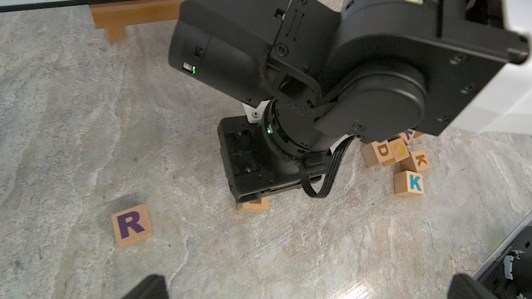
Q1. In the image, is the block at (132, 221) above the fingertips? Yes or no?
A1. Yes.

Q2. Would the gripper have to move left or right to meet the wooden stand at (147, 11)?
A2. Left.

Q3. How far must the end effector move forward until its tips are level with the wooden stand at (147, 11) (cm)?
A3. 27.9 centimetres.

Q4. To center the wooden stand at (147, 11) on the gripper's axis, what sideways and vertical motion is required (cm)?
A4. Left: 17.9 centimetres, up: 4.0 centimetres.

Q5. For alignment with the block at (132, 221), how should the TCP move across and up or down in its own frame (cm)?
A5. Left: 16.6 centimetres, down: 11.9 centimetres.

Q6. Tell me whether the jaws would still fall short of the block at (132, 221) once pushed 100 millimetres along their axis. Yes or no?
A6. Yes.

